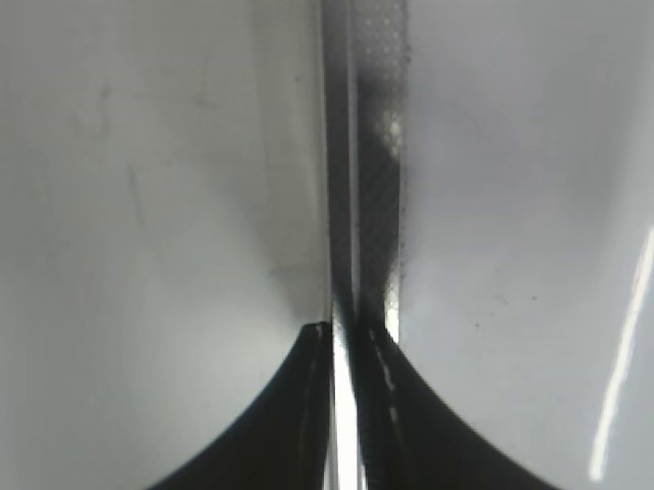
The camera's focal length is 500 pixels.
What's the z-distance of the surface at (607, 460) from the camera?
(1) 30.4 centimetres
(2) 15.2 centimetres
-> 2
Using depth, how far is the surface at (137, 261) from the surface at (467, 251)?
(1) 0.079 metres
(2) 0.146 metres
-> 1
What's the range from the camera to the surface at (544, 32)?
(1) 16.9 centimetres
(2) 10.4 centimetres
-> 2
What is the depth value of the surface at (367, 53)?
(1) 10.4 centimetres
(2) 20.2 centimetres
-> 1
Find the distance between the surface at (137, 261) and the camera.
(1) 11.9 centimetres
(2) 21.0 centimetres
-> 1
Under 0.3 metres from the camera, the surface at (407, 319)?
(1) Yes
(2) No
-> 1
